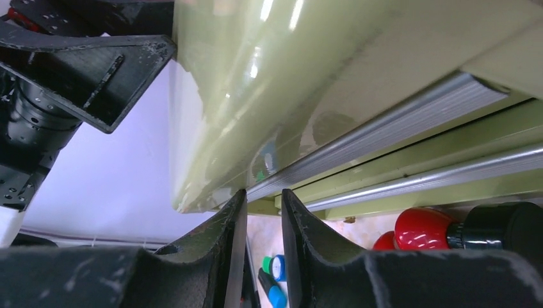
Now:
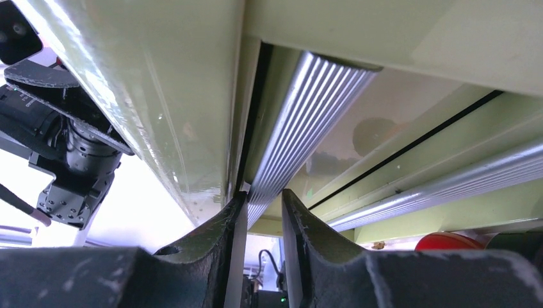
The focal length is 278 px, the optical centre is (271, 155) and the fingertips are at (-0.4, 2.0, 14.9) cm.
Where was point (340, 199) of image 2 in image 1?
[338, 180]
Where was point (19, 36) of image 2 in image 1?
out of view
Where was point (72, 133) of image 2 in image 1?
[22, 101]
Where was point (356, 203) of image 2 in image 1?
[357, 184]
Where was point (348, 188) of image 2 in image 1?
[348, 170]
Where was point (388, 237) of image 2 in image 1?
[362, 212]
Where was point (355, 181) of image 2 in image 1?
[359, 165]
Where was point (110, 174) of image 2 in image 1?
[60, 149]
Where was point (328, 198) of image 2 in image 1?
[323, 178]
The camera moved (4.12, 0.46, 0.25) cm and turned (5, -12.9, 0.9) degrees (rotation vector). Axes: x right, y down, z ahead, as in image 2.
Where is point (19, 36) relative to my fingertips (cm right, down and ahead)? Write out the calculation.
Same point in image 1: out of view, so can't triangulate
Depth ≈ 23.0 cm
Right of the camera ≈ -21.2 cm
Down from the camera ≈ -10.0 cm
Offset = (right, down, depth) - fingertips = (-21.2, -10.0, 23.0) - (-0.4, 2.0, 14.9) = (-20.8, -12.0, 8.1) cm
Is that point where the fingertips would close? no
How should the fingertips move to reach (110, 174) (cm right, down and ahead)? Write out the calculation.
Same point in image 1: (60, 149)
Lens distortion: small
Corrected for the turn = (60, 149) rotated by (-5, 12.9, -0.9) degrees = (145, 175)
Shift in x = 145 - 110 = 35 px
Pixels from centre = 145 - 271 = -126 px
Depth = (focal length * move right - pixels from centre * move ahead) / shift = (278 * 4.12 - (-126) * 0.25) / 35 = (1145.36 - (-31.5)) / 35 = 1176.86 / 35 = 33.6 cm
Right of the camera ≈ -19.7 cm
Down from the camera ≈ 2.2 cm
Offset = (right, down, depth) - fingertips = (-19.7, 2.2, 33.6) - (-0.4, 2.0, 14.9) = (-19.3, 0.2, 18.7) cm
Is that point where the fingertips would close? no
